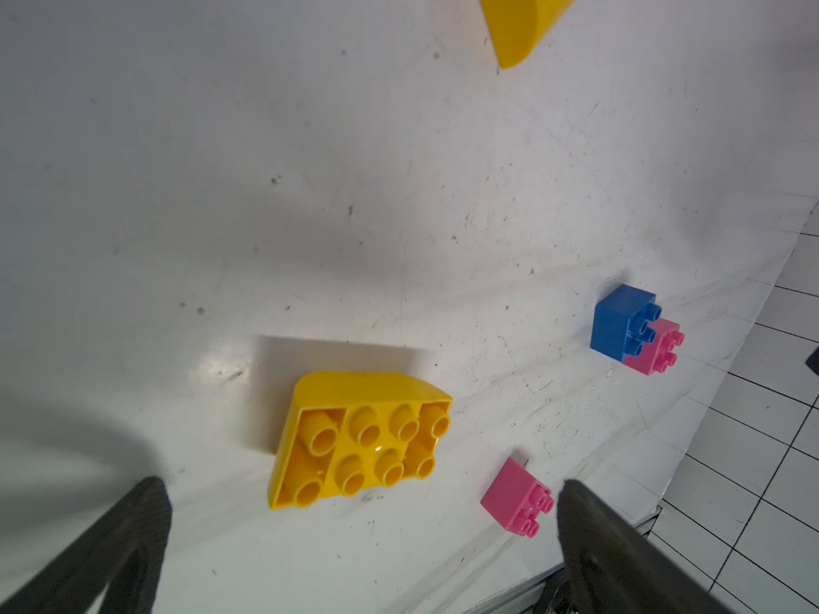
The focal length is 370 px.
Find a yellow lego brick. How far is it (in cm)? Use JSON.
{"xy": [364, 429], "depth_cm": 12.0}
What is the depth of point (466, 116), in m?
0.120
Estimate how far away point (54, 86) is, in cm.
6.6
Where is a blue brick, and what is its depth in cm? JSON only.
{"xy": [621, 334], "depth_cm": 21.9}
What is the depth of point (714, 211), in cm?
29.0
